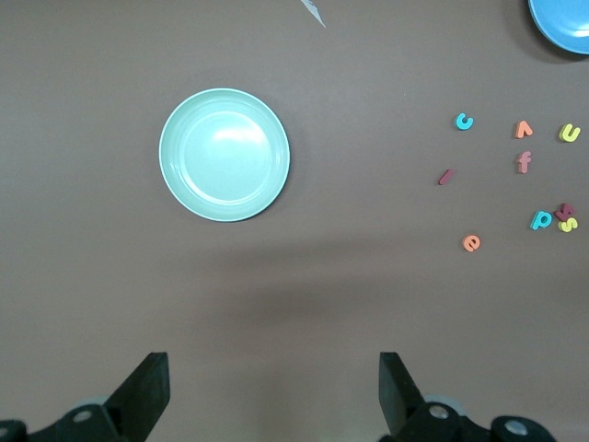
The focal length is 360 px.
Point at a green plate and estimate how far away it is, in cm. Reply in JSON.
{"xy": [224, 154], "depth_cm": 55.5}
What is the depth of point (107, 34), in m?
0.531
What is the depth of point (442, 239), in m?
0.579
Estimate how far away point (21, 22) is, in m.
0.529
